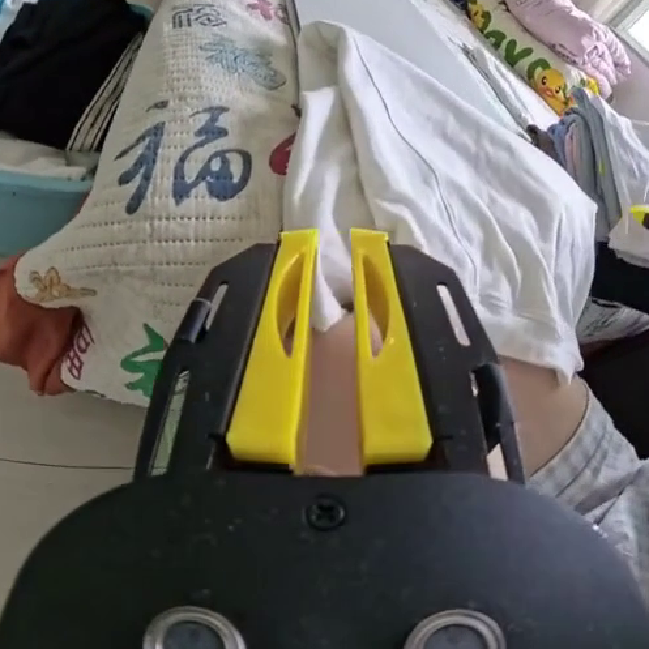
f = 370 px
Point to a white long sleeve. (448, 161)
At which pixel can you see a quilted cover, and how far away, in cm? (188, 136), 23.3 centimeters
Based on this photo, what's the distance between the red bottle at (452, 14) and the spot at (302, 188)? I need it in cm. Red bottle not found.
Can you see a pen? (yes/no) No.
